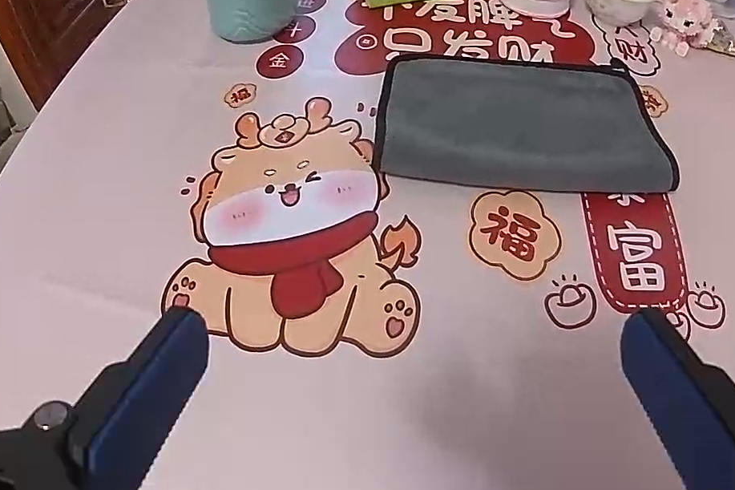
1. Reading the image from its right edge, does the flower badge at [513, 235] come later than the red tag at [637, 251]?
Yes.
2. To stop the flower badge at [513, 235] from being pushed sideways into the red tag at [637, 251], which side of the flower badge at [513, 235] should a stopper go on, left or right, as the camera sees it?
Right.
